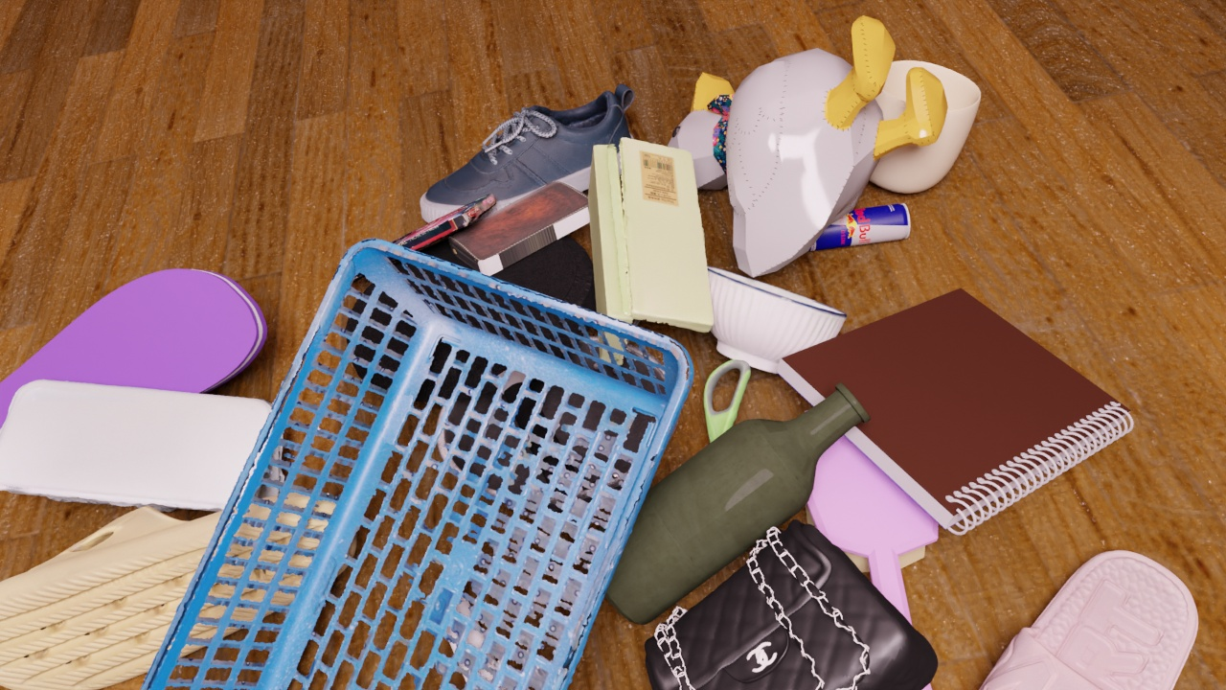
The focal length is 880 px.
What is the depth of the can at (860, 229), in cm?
79.5
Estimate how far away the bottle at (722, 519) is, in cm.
58.8
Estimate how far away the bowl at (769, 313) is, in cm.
70.7
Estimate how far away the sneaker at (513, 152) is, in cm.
86.3
